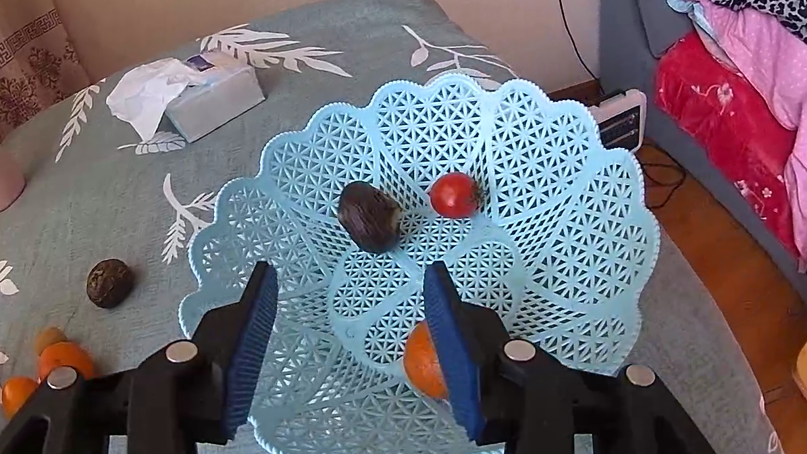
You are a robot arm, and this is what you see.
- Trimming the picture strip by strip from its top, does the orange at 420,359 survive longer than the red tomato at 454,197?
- yes
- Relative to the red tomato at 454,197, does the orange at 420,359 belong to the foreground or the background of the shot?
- the foreground
